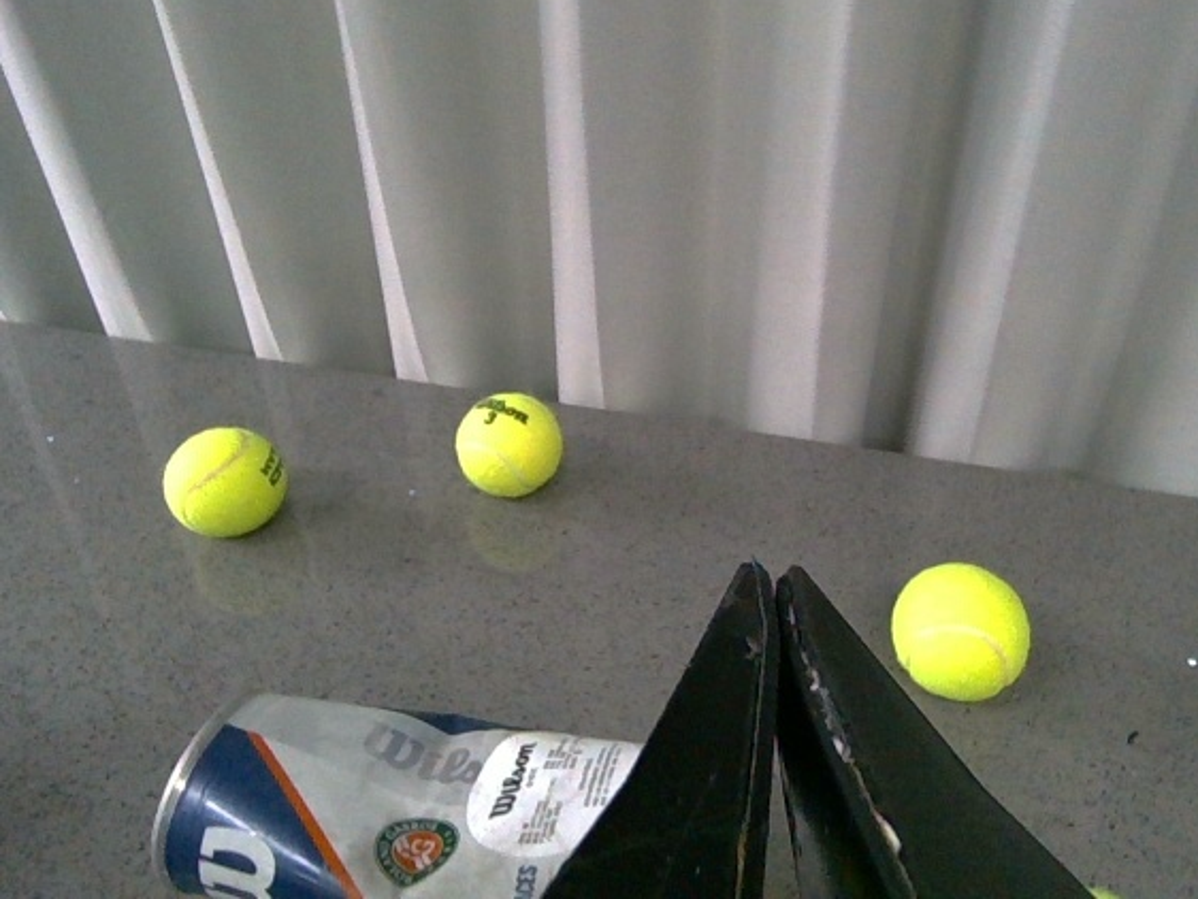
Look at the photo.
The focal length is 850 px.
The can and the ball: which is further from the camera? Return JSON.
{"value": "ball"}
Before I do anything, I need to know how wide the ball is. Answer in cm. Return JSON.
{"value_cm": 6.8}
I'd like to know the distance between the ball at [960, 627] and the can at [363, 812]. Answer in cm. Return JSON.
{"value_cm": 27.5}
